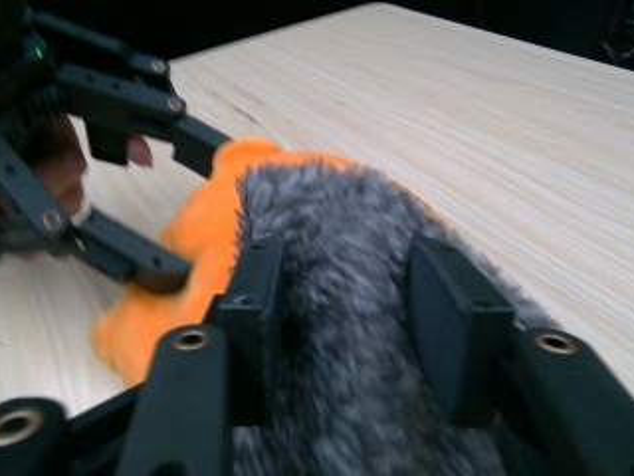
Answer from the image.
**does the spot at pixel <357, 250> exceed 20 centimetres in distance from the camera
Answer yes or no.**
No.

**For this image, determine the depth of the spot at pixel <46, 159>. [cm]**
18.0 centimetres.

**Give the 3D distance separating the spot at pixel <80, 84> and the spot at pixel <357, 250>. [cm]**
About 13.5 centimetres, straight-line.

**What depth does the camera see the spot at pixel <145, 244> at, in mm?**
About 142 millimetres.

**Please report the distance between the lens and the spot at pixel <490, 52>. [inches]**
That's 19.2 inches.

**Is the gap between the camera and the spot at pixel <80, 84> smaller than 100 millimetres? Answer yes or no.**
No.

